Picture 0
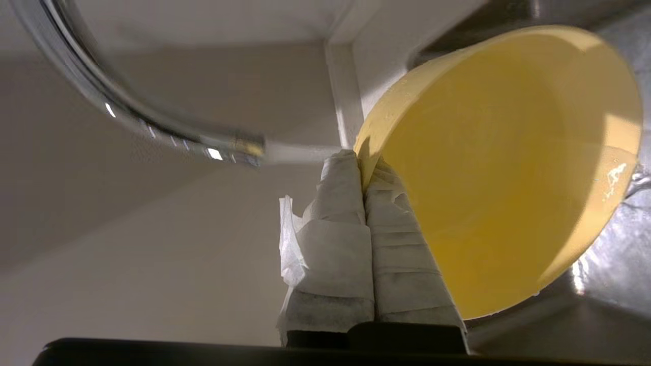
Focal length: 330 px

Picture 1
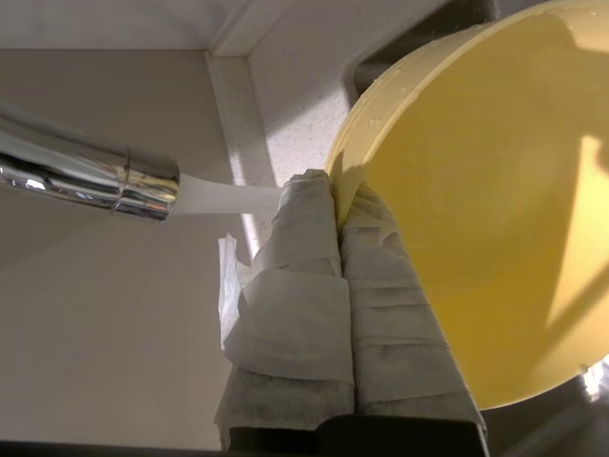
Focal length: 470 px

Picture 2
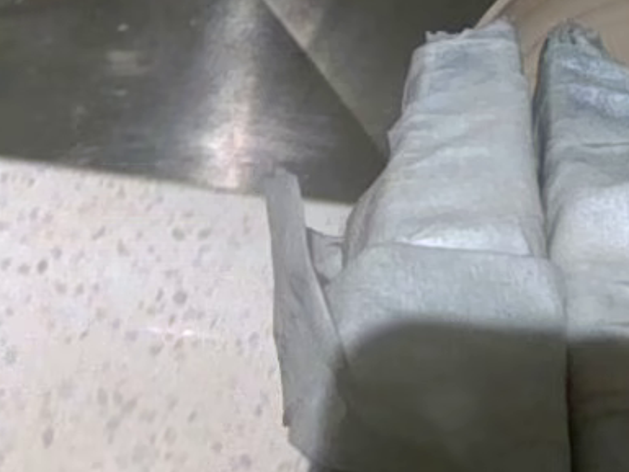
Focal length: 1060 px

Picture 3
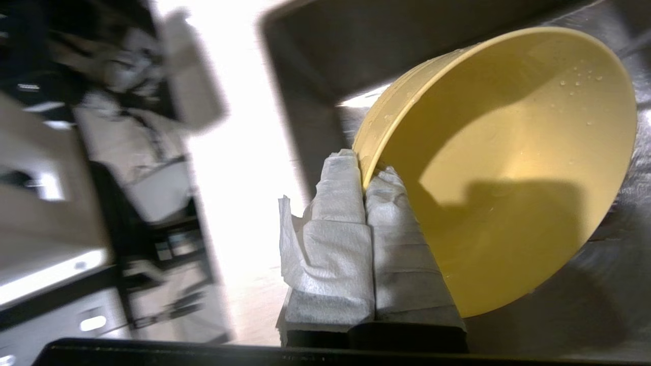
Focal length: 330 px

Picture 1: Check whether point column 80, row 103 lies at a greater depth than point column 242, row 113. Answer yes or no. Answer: No
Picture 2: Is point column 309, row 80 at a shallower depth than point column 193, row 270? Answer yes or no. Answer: No
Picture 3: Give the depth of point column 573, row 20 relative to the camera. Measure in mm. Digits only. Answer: 413
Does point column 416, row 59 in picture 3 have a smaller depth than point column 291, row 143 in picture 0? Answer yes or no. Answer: Yes
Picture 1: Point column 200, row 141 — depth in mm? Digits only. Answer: 616
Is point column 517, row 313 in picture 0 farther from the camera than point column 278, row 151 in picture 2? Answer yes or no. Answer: No
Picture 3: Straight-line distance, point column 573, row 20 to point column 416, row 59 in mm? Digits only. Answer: 201
